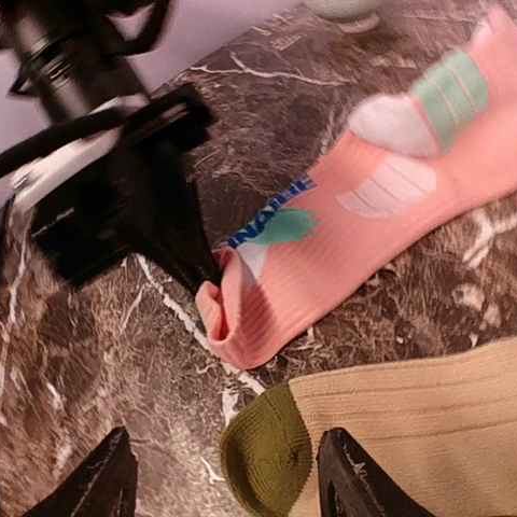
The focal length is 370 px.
Q1. Looking at a transparency of this image from the side where it reads correctly, is the tan sock @ 457,425 to the left or right?
A1. right

Q2. Would the test x > width / 2 evaluate to true for the tan sock @ 457,425?
A2. yes

